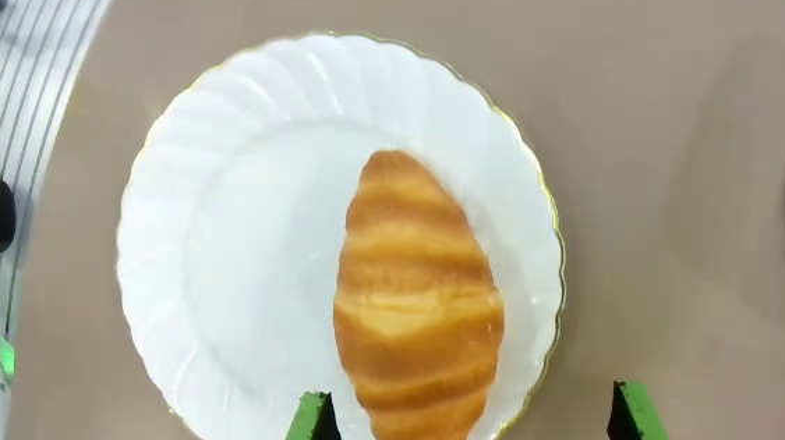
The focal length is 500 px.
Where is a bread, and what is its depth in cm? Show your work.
Position in the image: (420, 319)
Opposite edges: (333, 309), (503, 333)
Apparent span = √((503 - 333)² + (333 - 309)²) = 172 px
Physical span ≈ 6.9 cm
Depth = focal length × physical span / apparent span = 500 × 6.9 / 172 = 20.1 cm
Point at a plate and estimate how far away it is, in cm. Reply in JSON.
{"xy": [240, 191], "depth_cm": 22.6}
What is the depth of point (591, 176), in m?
0.22
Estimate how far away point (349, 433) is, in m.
0.24
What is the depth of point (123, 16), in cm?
22.2
